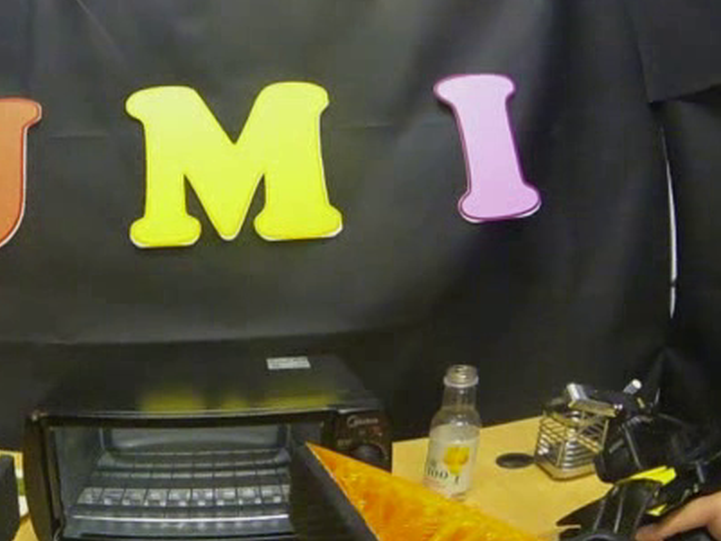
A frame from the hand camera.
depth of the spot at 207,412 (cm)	47
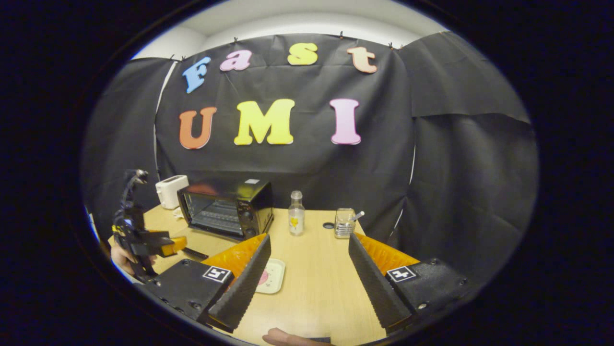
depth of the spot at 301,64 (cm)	74
